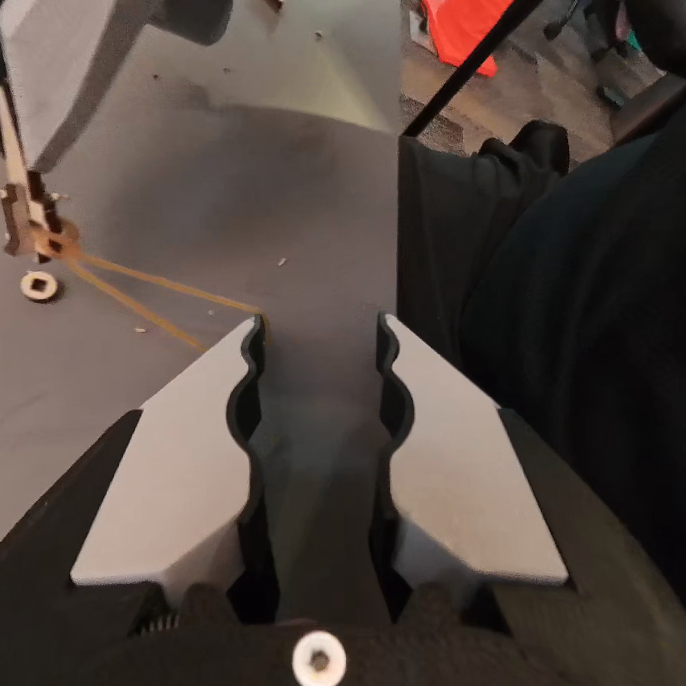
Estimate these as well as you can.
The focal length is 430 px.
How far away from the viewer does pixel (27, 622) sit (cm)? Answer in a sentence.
The range from the camera to pixel (27, 622) is 5.3 centimetres.
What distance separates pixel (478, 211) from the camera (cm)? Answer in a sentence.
The distance from the camera to pixel (478, 211) comes out to 26.9 centimetres.
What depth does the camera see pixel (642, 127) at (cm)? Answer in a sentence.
In camera coordinates, pixel (642, 127) has a depth of 37.7 centimetres.
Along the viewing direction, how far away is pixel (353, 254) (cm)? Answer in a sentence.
The camera sees pixel (353, 254) at a depth of 20.6 centimetres.
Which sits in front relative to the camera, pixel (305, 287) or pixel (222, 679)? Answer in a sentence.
The nearer to the camera, of pixel (305, 287) and pixel (222, 679), is pixel (222, 679).
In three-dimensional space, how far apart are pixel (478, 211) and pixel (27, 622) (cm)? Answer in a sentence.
A straight line from pixel (478, 211) to pixel (27, 622) would be 27.4 centimetres long.
